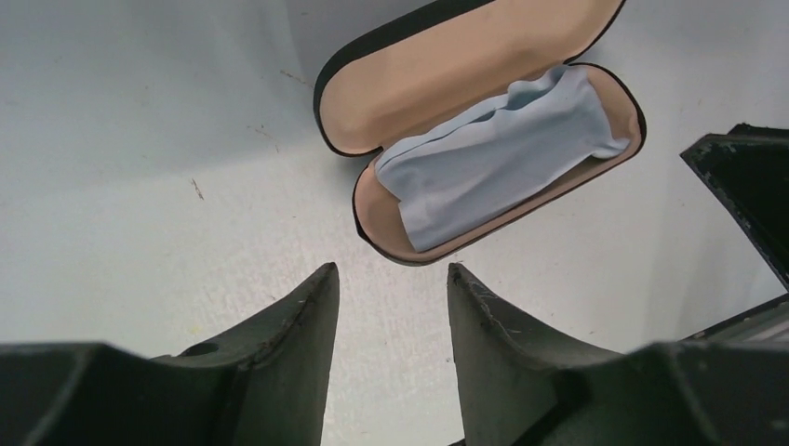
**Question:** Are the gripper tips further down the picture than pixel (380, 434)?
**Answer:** No.

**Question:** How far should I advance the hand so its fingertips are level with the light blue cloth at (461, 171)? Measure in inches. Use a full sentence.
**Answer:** Only counting the approach direction, the light blue cloth at (461, 171) is forward of the fingertip plane by 2.6in.

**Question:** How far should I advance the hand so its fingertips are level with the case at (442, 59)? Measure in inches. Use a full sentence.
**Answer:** Only counting the approach direction, the case at (442, 59) is forward of the fingertip plane by 4.3in.

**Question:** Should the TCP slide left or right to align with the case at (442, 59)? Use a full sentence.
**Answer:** To bring the tool in line with the case at (442, 59), nudge it right.

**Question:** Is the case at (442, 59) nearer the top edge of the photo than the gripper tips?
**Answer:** Yes.

